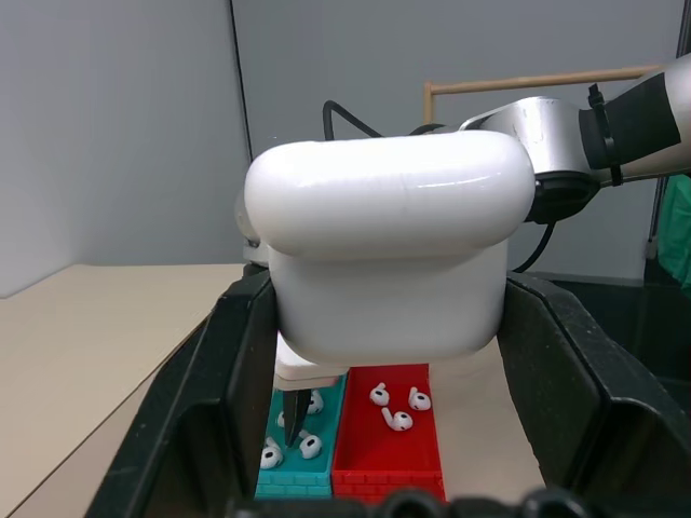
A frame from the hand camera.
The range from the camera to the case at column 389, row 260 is 8.3 cm.
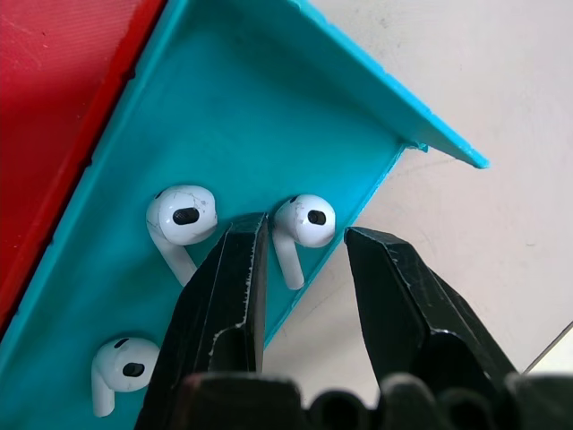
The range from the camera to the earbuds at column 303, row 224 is 9.9 cm.
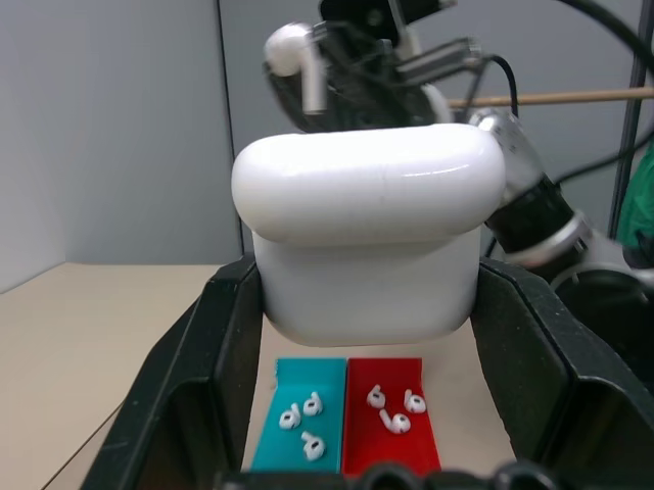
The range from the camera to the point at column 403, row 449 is 29.3 cm.
